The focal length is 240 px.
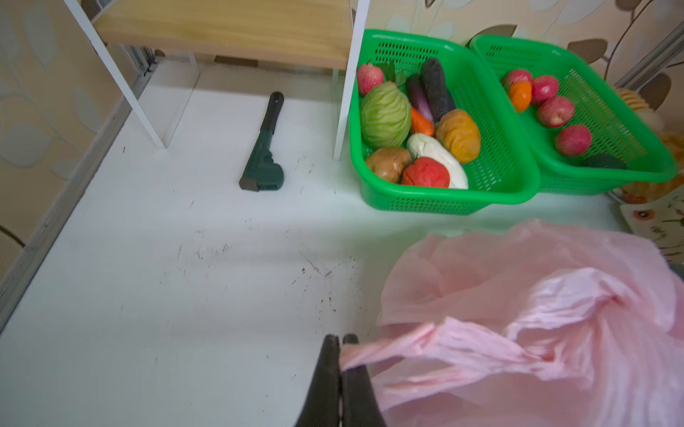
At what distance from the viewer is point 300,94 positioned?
1.641 ft

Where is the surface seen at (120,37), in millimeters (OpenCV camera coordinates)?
(-241, -179, 260)

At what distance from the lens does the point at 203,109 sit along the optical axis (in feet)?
1.45

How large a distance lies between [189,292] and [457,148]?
1.422ft

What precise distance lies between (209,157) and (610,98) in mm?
756

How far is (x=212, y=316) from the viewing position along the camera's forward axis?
28.0 centimetres

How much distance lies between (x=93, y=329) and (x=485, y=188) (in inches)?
21.60

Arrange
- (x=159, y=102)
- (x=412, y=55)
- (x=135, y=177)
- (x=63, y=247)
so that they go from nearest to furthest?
1. (x=63, y=247)
2. (x=135, y=177)
3. (x=159, y=102)
4. (x=412, y=55)

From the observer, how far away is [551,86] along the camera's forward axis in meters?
0.53

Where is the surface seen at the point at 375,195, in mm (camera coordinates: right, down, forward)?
(48, -24, 340)

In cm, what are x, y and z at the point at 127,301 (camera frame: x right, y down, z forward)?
(-24.9, 9.6, 27.6)

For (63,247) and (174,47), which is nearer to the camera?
(174,47)

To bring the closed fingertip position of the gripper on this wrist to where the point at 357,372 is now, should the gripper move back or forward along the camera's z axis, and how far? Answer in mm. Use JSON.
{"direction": "back", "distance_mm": 22}

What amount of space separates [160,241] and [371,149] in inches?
13.11

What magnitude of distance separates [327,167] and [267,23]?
200 millimetres

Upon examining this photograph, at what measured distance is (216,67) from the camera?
51.0 centimetres

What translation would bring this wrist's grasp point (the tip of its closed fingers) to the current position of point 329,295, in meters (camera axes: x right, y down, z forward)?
(-0.014, 0.049, 0.214)

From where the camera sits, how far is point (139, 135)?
39.6cm

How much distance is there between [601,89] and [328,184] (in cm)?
58.4

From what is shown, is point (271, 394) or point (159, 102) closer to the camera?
point (271, 394)

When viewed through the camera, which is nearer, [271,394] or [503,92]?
[271,394]

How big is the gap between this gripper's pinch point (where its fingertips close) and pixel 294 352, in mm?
210

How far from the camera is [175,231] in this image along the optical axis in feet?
1.06

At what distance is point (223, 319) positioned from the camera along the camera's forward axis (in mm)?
280

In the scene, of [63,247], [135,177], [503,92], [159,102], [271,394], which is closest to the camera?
[271,394]

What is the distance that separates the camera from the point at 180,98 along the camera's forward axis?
0.45 meters

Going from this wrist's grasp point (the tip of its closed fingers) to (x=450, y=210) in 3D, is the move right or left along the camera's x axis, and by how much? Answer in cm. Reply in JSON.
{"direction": "right", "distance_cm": 16.9}
